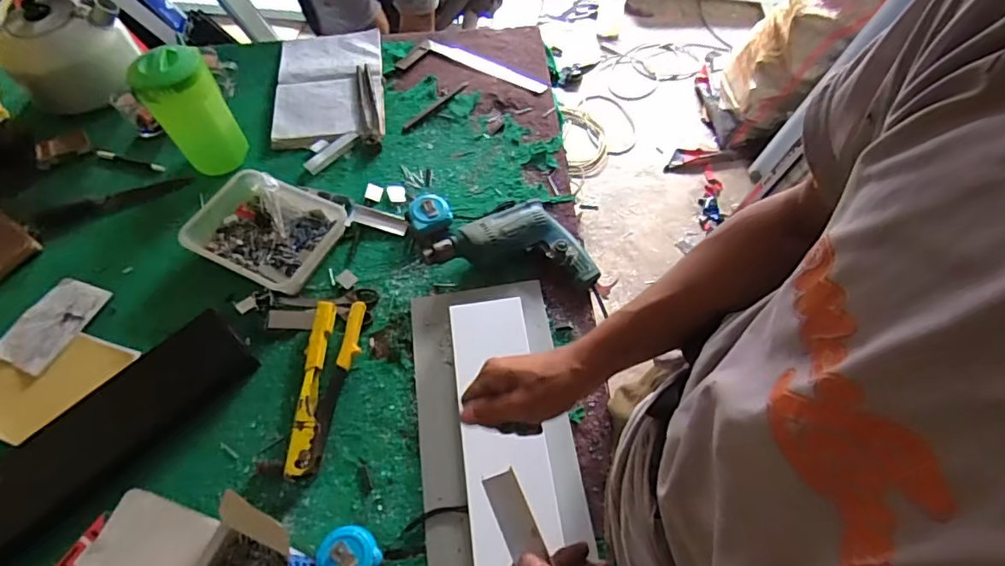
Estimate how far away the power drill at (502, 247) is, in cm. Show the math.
Endpoints: (424, 250), (597, 281)
True span ≈ 27.4 cm
Apparent span = √((597 - 424)² + (281 - 250)²) = 176 px
Focal length ≈ 540 px
Depth = focal length × true span / apparent span = 540 × 27.4 / 176 = 84.1 cm
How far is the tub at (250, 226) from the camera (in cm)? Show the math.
Endpoints: (205, 202), (323, 260)
True span ≈ 21.0 cm
Apparent span = √((323 - 205)² + (260 - 202)²) = 131 px
Depth = focal length × true span / apparent span = 540 × 21.0 / 131 = 86.6 cm
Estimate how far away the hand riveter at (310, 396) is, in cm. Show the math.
Endpoints: (336, 305), (302, 477)
True span ≈ 24.1 cm
Apparent span = √((336 - 302)² + (477 - 305)²) = 175 px
Depth = focal length × true span / apparent span = 540 × 24.1 / 175 = 74.4 cm
